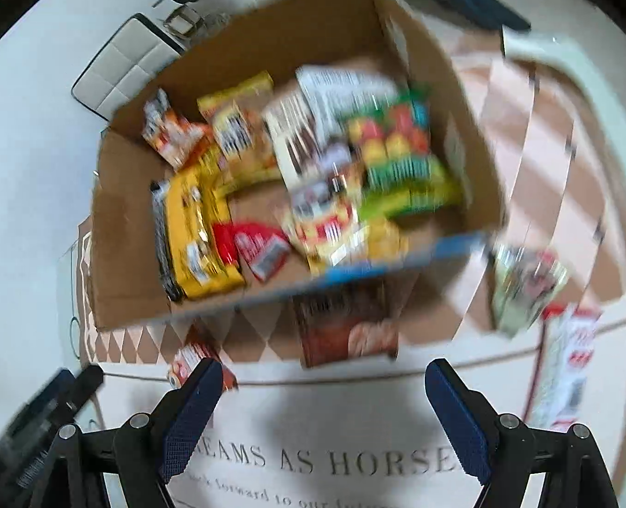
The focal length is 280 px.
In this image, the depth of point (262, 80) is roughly 0.236 m.
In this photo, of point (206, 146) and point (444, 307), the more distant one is point (206, 146).
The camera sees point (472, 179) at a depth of 0.135 m.
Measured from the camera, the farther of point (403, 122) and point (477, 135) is point (403, 122).
